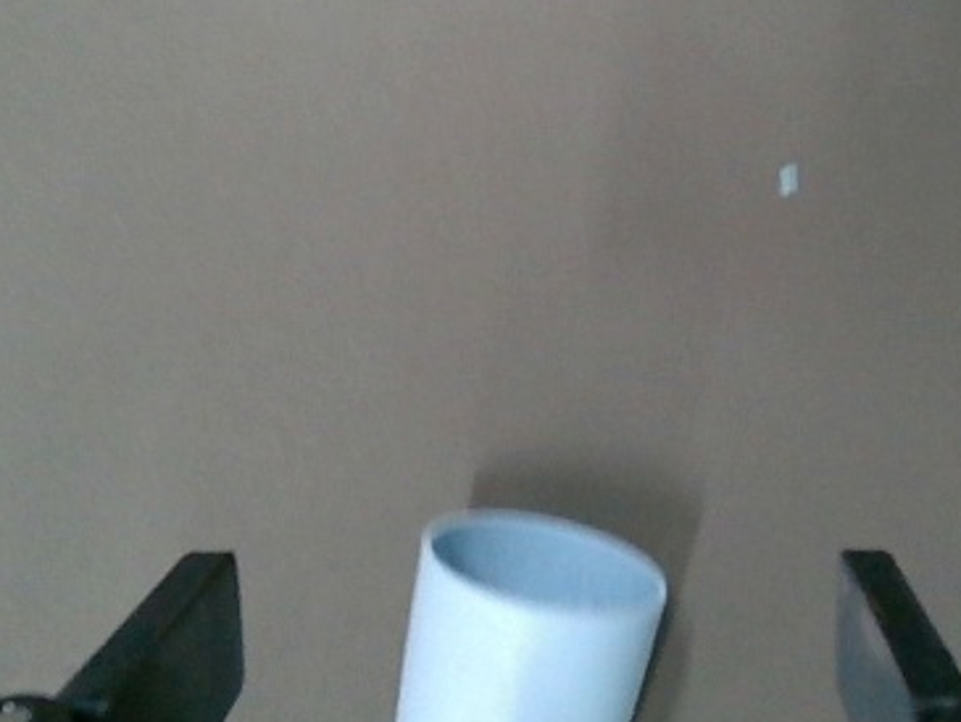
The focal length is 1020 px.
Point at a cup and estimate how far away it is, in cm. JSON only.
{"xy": [535, 607], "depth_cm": 28.2}
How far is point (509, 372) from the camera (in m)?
0.36
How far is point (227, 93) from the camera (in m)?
0.37
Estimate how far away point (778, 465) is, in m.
0.36
